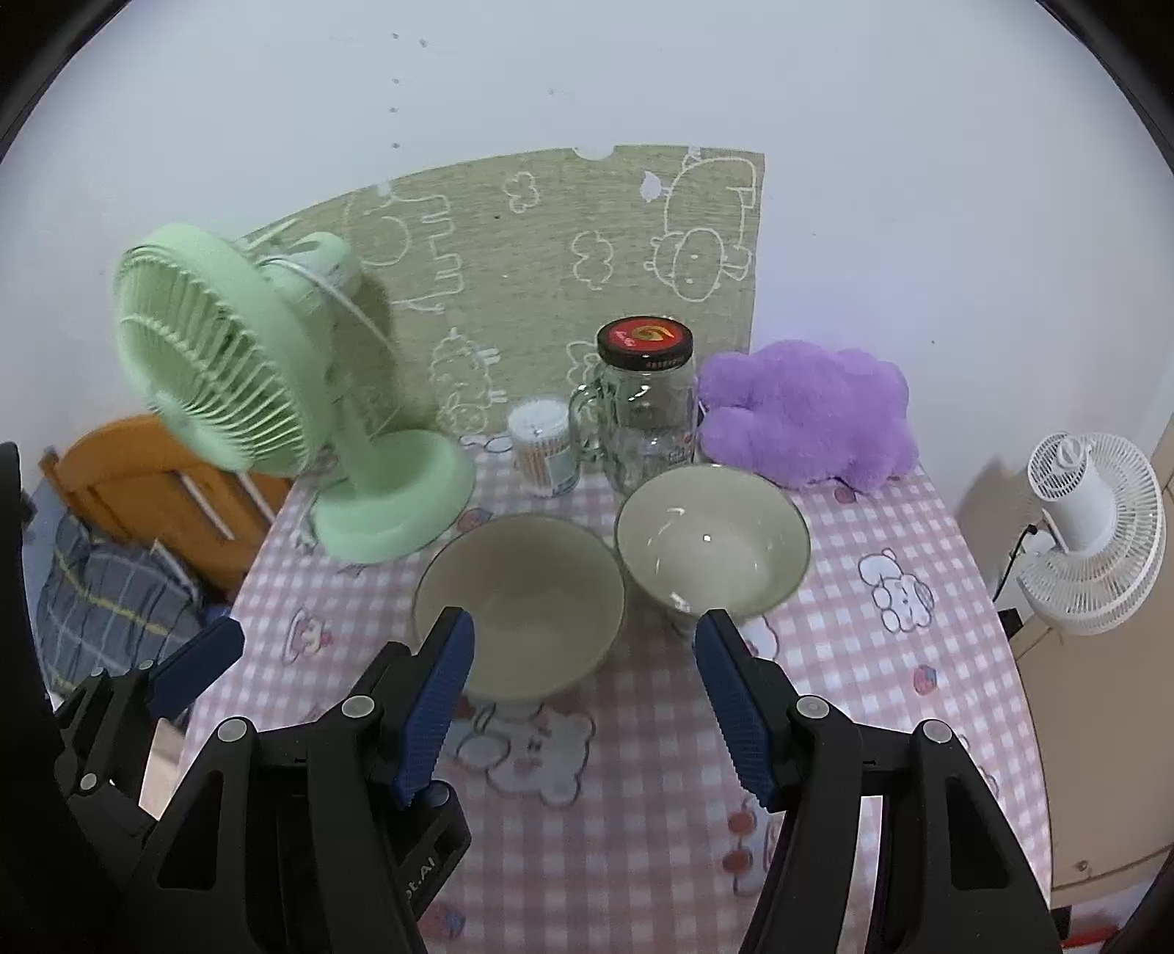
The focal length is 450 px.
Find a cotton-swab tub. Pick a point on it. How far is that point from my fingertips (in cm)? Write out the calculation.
Where the fingertips would meet: at (586, 627), depth ≈ 12.9 cm
Cotton-swab tub: at (542, 439), depth ≈ 36.3 cm
Forward = object depth - fingertip depth = 36.3 - 12.9 = 23.4 cm
Right of the fingertips ≈ -3.4 cm
Down from the fingertips ≈ -8.8 cm
Straight-line distance = √(forward² + right² + down²) = √(23.4² + (-3.4)² + (-8.8)²) = 25.2 cm
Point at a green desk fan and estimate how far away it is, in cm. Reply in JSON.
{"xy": [241, 381], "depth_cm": 18.8}
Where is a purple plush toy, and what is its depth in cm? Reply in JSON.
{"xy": [808, 410], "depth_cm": 34.8}
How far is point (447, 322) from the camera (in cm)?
39.7
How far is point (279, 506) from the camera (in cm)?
53.0
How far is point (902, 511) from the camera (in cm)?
35.5
